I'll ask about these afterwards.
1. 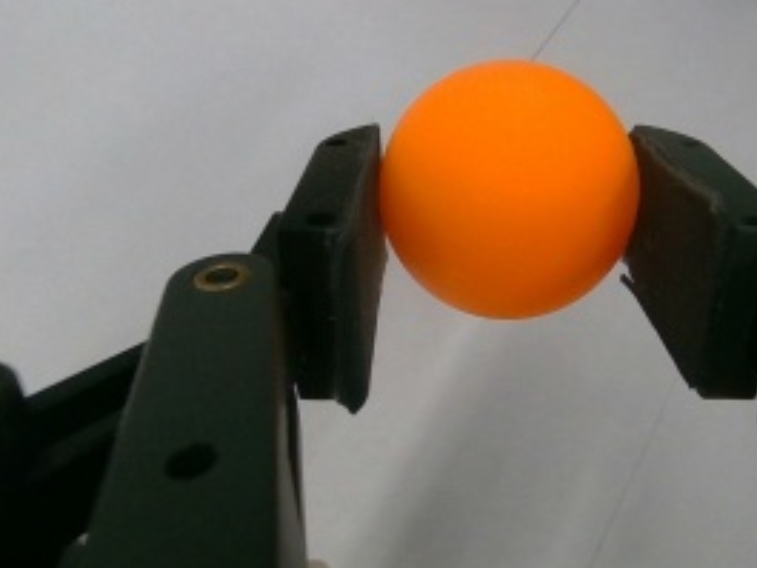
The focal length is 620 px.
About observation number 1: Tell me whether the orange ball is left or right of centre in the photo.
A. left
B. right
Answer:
B
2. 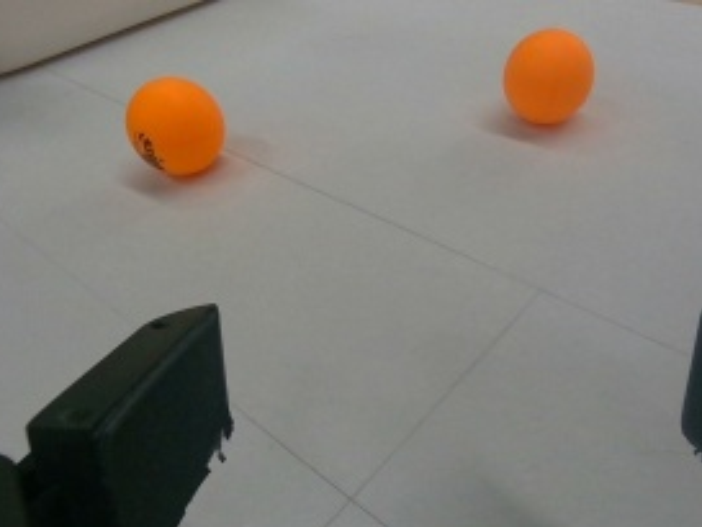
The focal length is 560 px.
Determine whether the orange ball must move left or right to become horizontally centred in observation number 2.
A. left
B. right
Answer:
B
